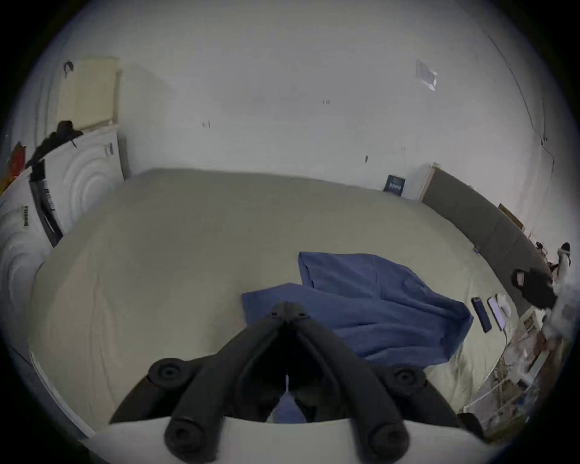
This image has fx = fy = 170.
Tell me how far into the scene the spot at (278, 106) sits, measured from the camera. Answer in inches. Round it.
It's 30 in away.

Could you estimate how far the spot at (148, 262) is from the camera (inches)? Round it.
Close to 12 in.

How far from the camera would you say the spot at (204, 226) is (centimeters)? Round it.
The depth is 45 cm.

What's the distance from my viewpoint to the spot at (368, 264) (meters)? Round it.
0.41 m.

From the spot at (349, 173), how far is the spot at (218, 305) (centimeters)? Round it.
Just about 104 cm.

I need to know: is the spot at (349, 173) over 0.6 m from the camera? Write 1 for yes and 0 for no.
1

